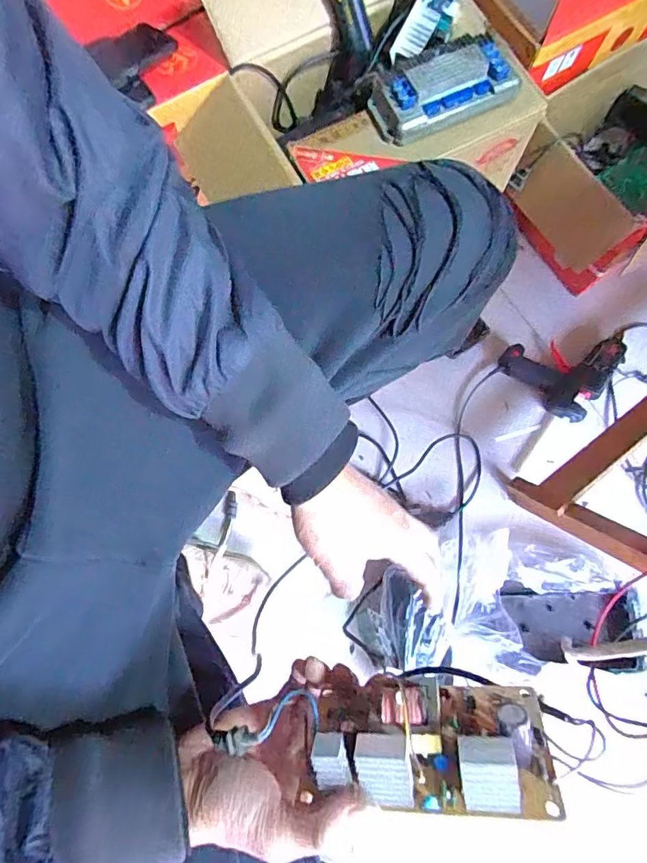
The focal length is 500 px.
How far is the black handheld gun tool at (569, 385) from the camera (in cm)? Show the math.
Edges: (497, 363), (625, 354)
Actual size across the line of sight ≈ 21.3 cm
Size in the image = √((625 - 497)² + (363 - 354)²) = 128 px
Distance = focal length × actual size / size in the image = 500 × 21.3 / 128 = 83.2 cm
